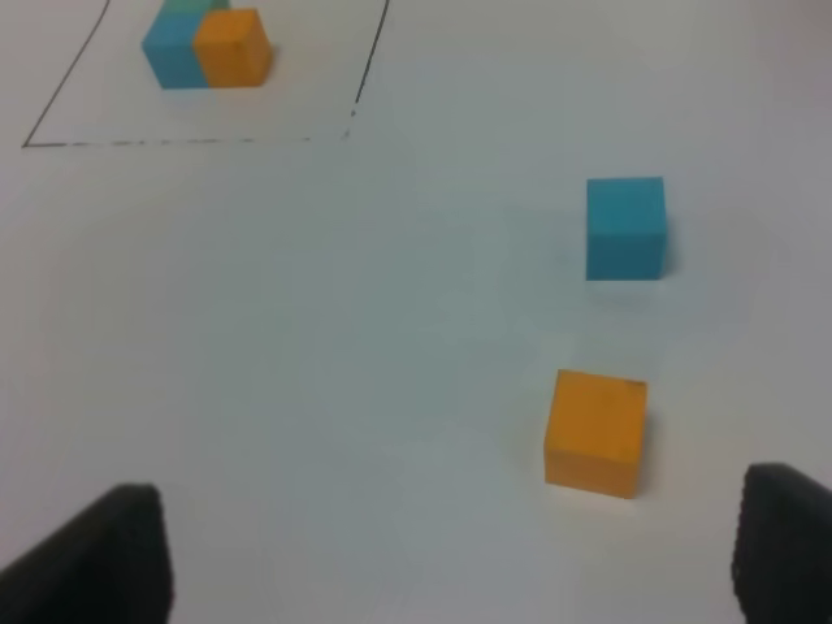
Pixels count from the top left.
> To move the orange block located at x=597, y=433 toward the frame edge it is already nearest, should the wrist yaw right or left?
Left
> If you stood in front of the camera looking at it, would the blue block located at x=624, y=228 be on your right?
No
> Which gripper side, right or left, should face the orange block located at x=597, y=433 for a sideways push, as the camera sees it?
Right
> For someone looking through this camera's viewfinder, is the blue block located at x=624, y=228 on their left or right?
Right
> In standard image coordinates, where y grows downward, which of the blue block located at x=624, y=228 or the orange block located at x=597, y=433 has the smaller y value?
The blue block
